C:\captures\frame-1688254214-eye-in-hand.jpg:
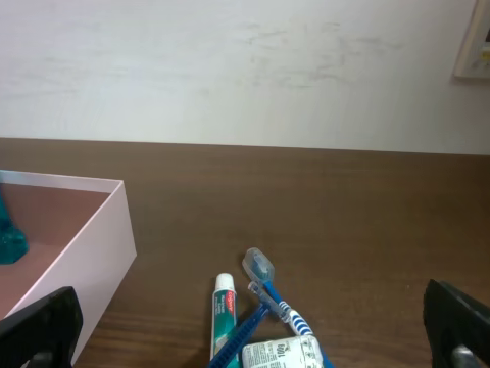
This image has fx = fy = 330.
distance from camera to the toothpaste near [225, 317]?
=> 10.5 in.
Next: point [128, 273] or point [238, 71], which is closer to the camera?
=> Point [128, 273].
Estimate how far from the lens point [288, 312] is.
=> 10.9 in.
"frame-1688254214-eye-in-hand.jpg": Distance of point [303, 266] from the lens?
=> 13.8 in.
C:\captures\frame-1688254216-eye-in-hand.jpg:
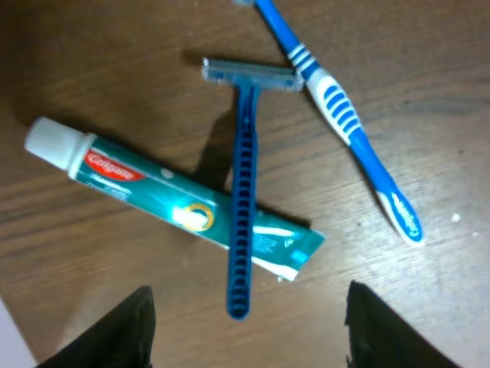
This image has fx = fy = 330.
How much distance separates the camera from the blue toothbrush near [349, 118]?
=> 5.9 in.
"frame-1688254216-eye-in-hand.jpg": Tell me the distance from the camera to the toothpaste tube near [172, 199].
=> 5.8 in.
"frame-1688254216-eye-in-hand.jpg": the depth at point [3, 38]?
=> 5.4 in.
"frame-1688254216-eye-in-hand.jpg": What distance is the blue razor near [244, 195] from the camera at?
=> 6.0 in.
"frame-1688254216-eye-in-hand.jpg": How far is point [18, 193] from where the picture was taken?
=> 6.3 in.
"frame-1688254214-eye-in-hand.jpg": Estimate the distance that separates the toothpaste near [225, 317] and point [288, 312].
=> 2.1 in.
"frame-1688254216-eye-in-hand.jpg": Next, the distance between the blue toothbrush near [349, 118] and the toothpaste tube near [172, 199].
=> 3.5 in.
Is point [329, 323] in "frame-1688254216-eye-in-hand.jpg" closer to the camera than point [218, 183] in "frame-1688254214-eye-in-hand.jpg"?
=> Yes.
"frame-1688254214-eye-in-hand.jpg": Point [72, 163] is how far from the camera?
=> 21.4 in.
